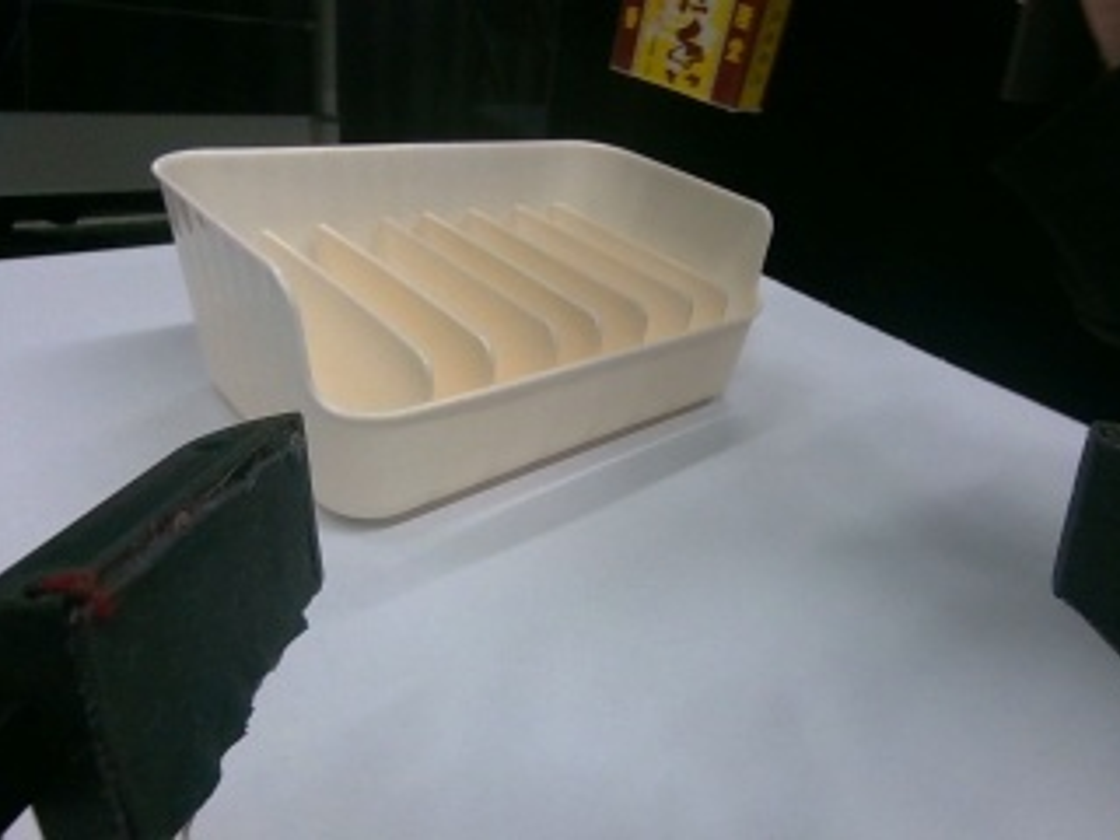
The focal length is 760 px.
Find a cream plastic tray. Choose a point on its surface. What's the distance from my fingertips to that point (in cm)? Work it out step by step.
Where the fingertips would meet: at (681, 471), depth ≈ 11.4 cm
Cream plastic tray: at (477, 299), depth ≈ 30.1 cm
Ahead = object depth - fingertip depth = 30.1 - 11.4 = 18.7 cm
Right of the fingertips ≈ -6.4 cm
Down from the fingertips ≈ -5.6 cm
Distance = √(ahead² + right² + down²) = √(18.7² + (-6.4)² + (-5.6)²) = 20.5 cm
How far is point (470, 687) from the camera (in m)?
0.21
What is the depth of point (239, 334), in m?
0.26
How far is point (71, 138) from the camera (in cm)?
145.5
